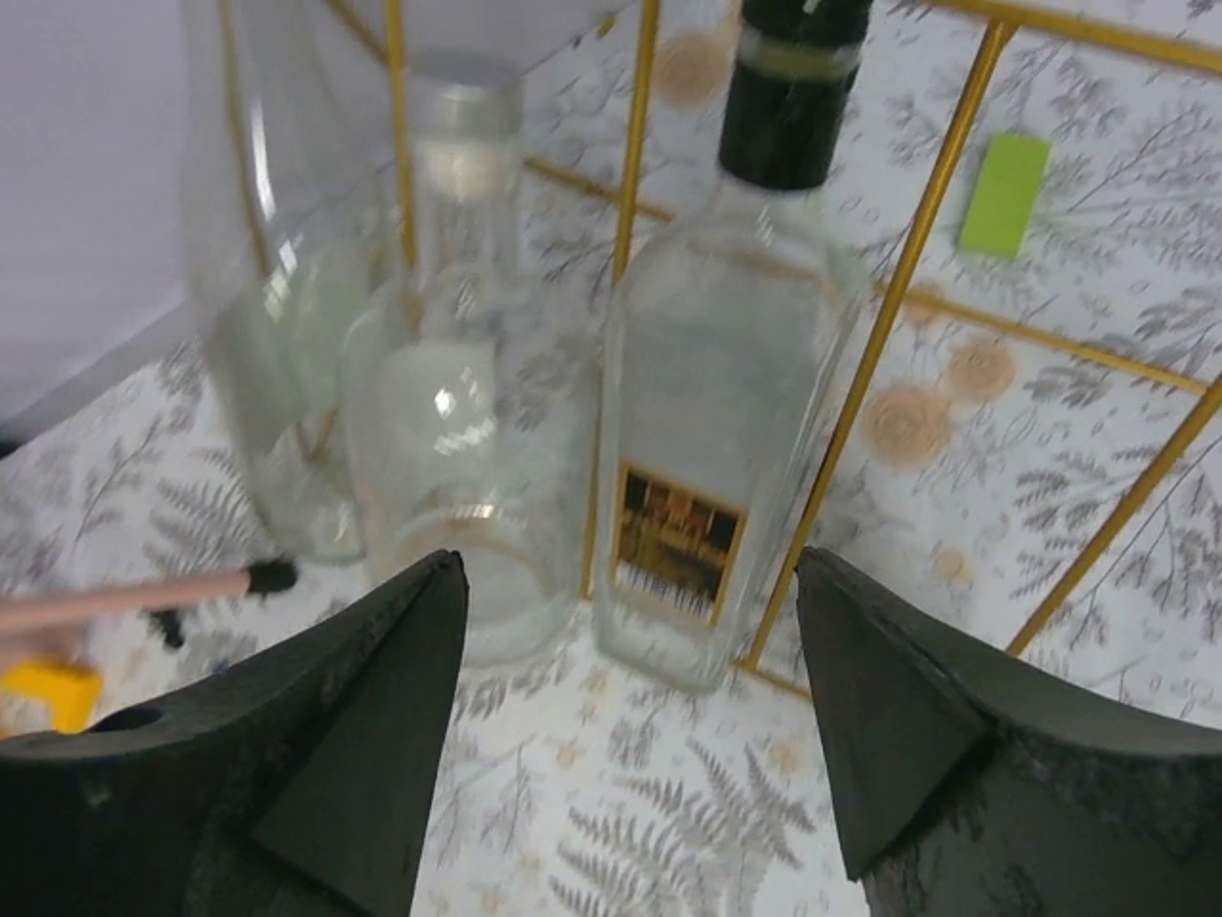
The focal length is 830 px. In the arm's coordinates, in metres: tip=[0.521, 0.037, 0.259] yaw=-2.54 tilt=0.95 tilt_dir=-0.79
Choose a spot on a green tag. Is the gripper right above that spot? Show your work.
Green tag: at (1016, 153)
Where the gripper would land: (729, 544)
Gap right in the image ≈ 0.112 m
Gap up in the image ≈ 0.165 m
Image right, in the arm's axes = (cos(yaw), sin(yaw)) = (cos(-2.54), sin(-2.54)) = (-0.824, -0.566)
Image up, in the arm's axes = (-sin(yaw), cos(yaw)) = (0.566, -0.824)
Move = gap right × image right + gap up × image up = 0.112 × (-0.824, -0.566) + 0.165 × (0.566, -0.824) = (0.001, -0.199) m
Target = tip + move = (0.521, 0.037) + (0.001, -0.199) = (0.522, -0.162) m
Length of the move = √(0.001² + (-0.199)²) = 0.199 m
Lined up (within 0.02 m)? 0.199 ≥ 0.02, so no
